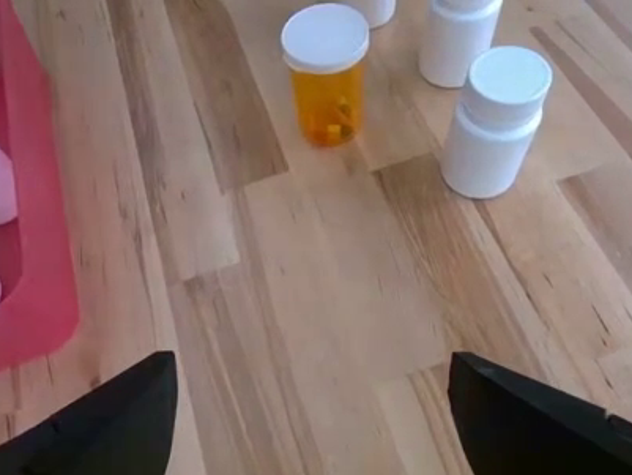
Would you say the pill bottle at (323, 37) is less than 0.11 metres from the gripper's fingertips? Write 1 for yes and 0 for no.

0

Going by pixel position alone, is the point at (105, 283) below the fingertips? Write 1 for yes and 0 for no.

0

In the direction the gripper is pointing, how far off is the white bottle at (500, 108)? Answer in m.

0.141

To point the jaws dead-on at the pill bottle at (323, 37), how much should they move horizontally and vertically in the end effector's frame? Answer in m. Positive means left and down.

[-0.015, -0.082]

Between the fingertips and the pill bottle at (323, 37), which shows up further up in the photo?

the pill bottle at (323, 37)

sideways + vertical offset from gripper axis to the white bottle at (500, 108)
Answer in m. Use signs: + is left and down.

[-0.089, -0.049]

